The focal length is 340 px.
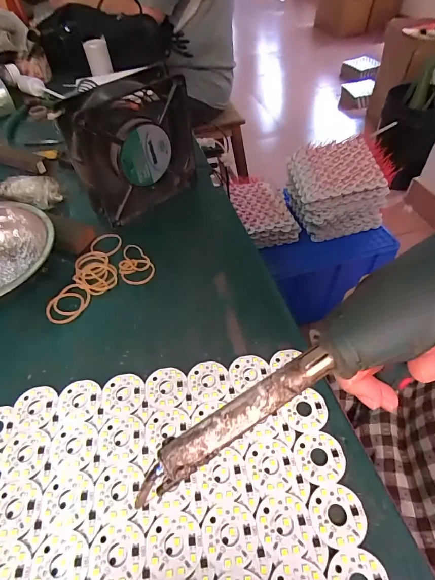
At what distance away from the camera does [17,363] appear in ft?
0.882

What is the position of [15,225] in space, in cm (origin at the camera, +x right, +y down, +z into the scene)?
(-20.3, -6.5, 34.7)

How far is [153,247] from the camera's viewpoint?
1.131 feet

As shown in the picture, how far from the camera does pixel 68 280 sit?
0.321 m

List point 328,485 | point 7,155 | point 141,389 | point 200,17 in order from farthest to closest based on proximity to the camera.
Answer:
point 200,17 → point 7,155 → point 141,389 → point 328,485

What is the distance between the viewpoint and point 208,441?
0.460 ft

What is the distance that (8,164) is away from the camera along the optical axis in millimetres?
466

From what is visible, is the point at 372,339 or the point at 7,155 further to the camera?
the point at 7,155

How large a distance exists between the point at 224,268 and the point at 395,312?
0.613 ft

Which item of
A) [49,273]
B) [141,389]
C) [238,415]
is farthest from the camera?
[49,273]

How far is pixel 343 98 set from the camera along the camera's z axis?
2204 mm

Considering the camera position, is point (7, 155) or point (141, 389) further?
point (7, 155)

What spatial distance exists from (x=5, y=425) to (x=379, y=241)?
1.030 metres

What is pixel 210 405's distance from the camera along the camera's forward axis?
23.9 cm

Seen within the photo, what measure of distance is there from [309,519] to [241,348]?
0.386 feet

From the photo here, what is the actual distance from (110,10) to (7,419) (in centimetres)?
86.3

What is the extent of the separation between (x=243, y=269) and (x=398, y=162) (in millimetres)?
1547

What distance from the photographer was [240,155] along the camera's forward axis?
1286 millimetres

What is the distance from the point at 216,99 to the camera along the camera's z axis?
1.089 metres

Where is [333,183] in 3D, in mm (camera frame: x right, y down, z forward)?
(325, -298, 961)

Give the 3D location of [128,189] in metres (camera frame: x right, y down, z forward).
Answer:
(-0.092, -0.103, 0.355)

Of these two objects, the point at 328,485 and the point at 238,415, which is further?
the point at 328,485

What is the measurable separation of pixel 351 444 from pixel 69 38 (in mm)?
873
